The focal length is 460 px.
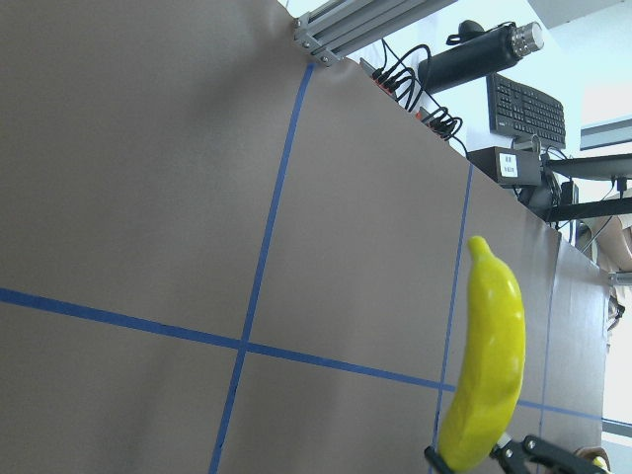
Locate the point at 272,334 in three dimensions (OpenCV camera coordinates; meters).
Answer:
(-0.050, 0.109, 0.525)

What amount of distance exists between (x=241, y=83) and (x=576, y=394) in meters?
1.093

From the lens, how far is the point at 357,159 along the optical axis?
2.088 feet

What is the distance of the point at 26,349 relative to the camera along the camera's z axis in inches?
14.36

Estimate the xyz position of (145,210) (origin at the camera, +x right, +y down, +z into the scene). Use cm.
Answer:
(-16.1, -2.7, 43.5)

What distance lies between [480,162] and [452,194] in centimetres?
27.5

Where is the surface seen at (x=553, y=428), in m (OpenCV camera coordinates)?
(0.532, 0.424, 1.023)

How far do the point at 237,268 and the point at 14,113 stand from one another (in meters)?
0.245

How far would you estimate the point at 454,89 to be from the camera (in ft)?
3.311

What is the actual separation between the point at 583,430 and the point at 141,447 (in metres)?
1.136

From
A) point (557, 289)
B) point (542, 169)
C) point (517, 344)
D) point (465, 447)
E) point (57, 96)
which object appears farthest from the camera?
point (542, 169)

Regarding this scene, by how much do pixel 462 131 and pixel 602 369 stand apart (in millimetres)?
791

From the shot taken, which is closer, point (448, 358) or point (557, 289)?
point (448, 358)

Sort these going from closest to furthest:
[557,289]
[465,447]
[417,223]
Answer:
[465,447] → [417,223] → [557,289]

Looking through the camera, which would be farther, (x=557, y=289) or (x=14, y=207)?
(x=557, y=289)

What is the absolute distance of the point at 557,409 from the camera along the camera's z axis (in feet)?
3.424

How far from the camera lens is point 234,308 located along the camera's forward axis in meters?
0.494

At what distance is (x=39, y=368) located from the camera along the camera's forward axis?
0.370 metres

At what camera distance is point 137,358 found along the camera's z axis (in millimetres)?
423

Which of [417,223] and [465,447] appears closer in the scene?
[465,447]

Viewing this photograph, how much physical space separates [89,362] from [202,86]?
0.957 feet

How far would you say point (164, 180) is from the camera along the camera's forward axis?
1.474 ft

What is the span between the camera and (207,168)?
48.1 cm
